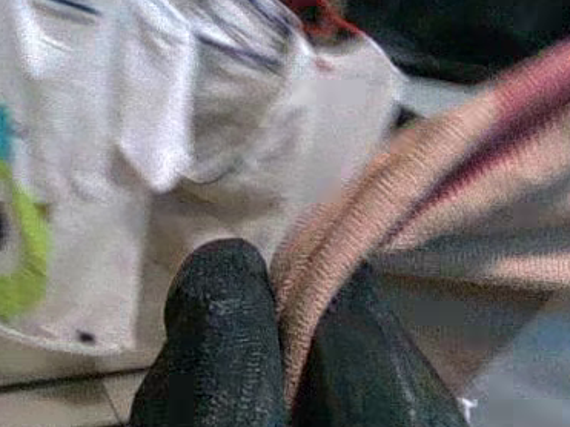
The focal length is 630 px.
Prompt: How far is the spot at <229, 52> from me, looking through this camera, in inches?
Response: about 35.8 in

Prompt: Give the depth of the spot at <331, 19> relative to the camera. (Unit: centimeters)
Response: about 99.6 cm

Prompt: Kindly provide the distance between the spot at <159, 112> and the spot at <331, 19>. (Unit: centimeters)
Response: about 36.2 cm

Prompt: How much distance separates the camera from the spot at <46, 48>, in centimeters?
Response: about 79.9 cm

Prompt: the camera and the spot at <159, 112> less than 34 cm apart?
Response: no

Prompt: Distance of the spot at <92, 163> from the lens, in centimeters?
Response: about 82.6 cm

